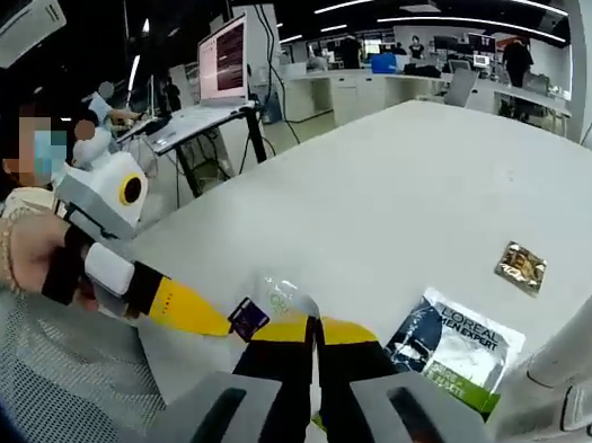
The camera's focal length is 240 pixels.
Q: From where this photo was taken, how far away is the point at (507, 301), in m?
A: 0.157 m
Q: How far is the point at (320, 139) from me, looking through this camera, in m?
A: 0.603 m
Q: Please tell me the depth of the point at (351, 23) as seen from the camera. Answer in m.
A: 4.238 m
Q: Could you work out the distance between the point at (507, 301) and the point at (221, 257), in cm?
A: 34.5 cm
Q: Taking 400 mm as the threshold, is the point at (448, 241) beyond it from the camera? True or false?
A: False
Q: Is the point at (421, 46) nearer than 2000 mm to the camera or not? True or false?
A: False
